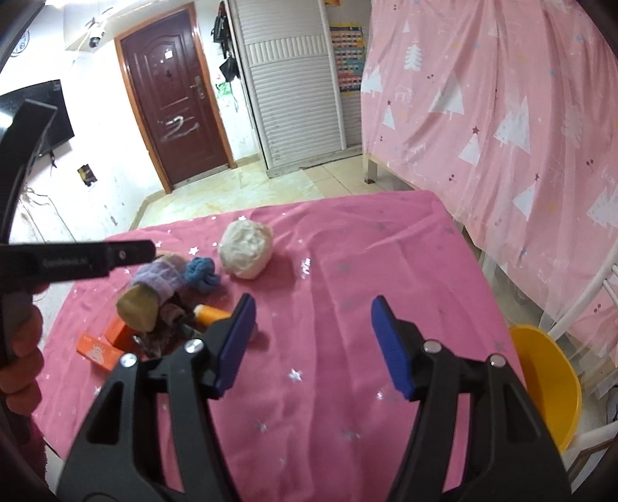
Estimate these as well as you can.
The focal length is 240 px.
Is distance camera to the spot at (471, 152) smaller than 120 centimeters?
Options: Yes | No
Yes
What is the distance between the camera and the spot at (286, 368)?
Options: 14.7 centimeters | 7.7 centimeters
14.7 centimeters
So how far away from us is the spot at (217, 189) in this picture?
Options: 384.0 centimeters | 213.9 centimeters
213.9 centimeters
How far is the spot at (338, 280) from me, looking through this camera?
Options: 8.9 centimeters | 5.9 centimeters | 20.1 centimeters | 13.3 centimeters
20.1 centimeters
